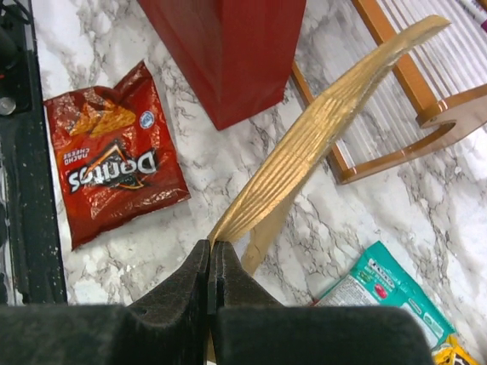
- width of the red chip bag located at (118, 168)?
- Around 15.9 centimeters across.
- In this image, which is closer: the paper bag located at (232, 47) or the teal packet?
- Looks like the paper bag.
